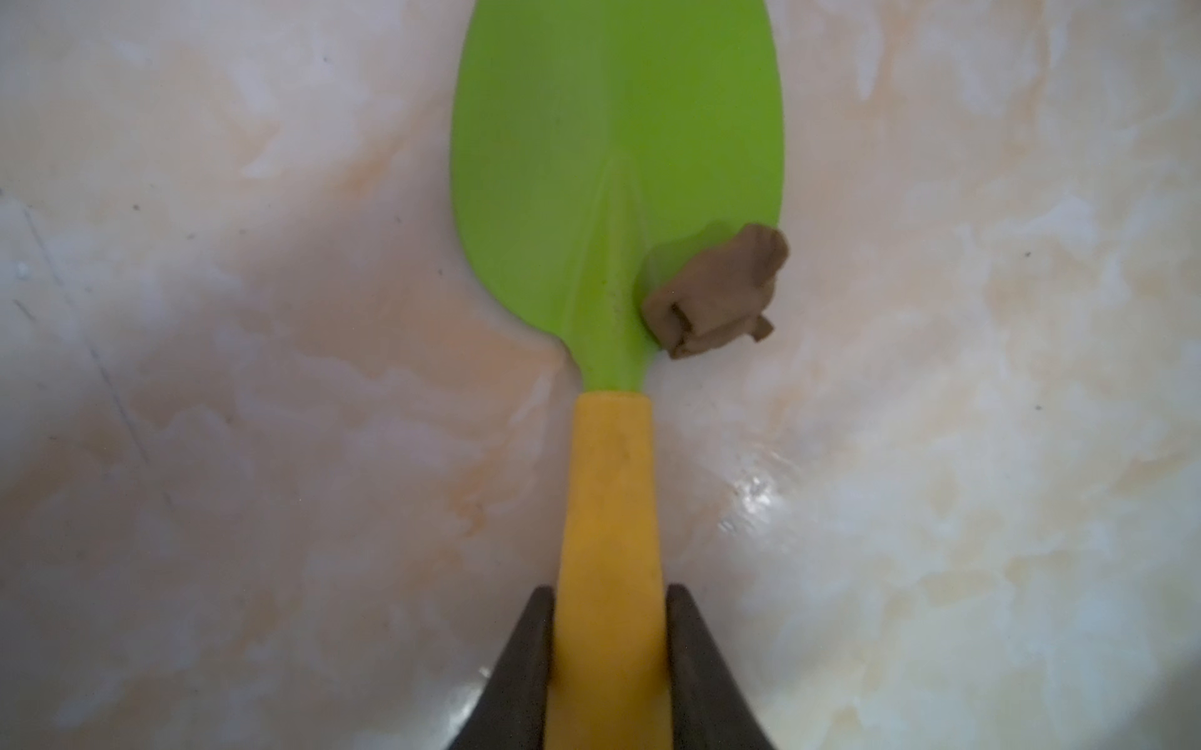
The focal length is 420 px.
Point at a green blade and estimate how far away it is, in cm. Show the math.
Position in the image: (619, 126)
Opposite edges: (453, 195), (780, 195)
Apparent size = 780 − 453 = 327 px
Physical size ≈ 7.4 cm
Distance from the camera = focal length × physical size / apparent size = 420 × 7.4 / 327 = 9.5 cm
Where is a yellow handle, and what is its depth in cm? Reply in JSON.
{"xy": [610, 689], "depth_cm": 7.0}
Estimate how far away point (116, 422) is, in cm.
9.4
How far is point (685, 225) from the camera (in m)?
0.097
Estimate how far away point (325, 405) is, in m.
0.096
